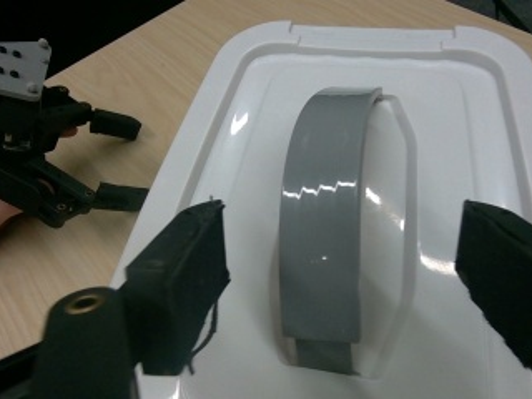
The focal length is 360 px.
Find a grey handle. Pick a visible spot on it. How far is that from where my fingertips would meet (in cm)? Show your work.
Where the fingertips would meet: pixel (338, 220), depth ≈ 11.2 cm
Grey handle: pixel (330, 225), depth ≈ 10.8 cm
Ahead = object depth - fingertip depth = 10.8 - 11.2 = -0.4 cm
Right of the fingertips ≈ -0.3 cm
Down from the fingertips ≈ 0.1 cm
Distance = sqrt(ahead^2 + right^2 + down^2) = sqrt((-0.4)^2 + (-0.3)^2 + 0.1^2) = 0.5 cm
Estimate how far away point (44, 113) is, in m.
0.29
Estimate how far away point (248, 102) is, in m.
0.20
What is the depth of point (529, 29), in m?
1.38
